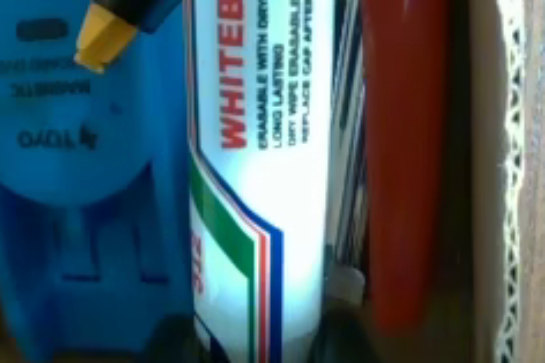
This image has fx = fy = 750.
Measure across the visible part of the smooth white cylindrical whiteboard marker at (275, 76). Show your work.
Actual size ≈ 1.4 cm
Endpoints: (188, 76), (329, 76)
Size in the image = 329 - 188 = 141 px
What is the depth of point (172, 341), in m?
0.08
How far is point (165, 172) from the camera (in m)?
0.16
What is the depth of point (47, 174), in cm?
16.8
